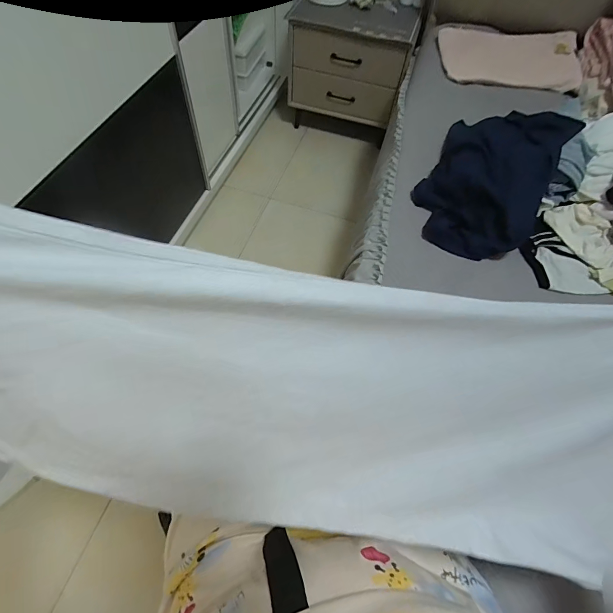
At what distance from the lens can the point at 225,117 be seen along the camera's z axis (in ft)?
4.297

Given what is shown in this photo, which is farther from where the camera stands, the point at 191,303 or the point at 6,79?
the point at 6,79

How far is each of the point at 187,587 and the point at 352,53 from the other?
5.327ft

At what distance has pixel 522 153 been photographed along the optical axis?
698 mm

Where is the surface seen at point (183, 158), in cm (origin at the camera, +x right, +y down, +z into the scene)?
(-39.2, -47.3, 110.8)

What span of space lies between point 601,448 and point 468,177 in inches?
22.10

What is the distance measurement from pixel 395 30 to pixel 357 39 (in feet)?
0.477

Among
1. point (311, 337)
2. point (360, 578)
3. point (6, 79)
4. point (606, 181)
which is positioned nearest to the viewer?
point (311, 337)

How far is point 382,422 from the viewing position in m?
0.315

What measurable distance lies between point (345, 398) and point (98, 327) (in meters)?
0.203

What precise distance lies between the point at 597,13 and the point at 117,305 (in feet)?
4.973

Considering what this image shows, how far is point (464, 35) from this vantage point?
1.098 metres

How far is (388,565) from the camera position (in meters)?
0.337

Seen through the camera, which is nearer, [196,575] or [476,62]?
[196,575]

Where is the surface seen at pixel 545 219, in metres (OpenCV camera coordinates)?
(0.521, -0.191, 0.756)

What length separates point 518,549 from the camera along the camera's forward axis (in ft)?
1.024

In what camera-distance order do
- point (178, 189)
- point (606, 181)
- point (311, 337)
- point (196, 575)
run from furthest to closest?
point (178, 189), point (606, 181), point (196, 575), point (311, 337)

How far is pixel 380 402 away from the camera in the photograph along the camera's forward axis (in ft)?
1.021

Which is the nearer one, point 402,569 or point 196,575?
point 402,569

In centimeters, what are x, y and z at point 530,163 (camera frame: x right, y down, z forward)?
(43.9, -28.1, 67.8)

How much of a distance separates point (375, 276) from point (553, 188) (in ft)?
1.423

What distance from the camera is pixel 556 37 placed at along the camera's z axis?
1092mm

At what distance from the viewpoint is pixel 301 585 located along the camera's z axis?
317mm
